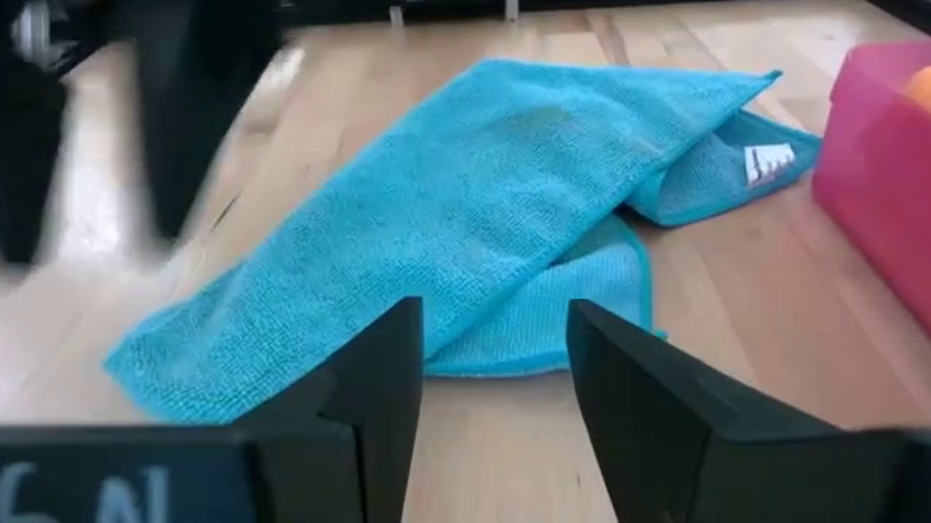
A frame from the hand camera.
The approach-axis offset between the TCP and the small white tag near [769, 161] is 16.1 centimeters.
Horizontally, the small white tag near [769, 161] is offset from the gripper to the right.
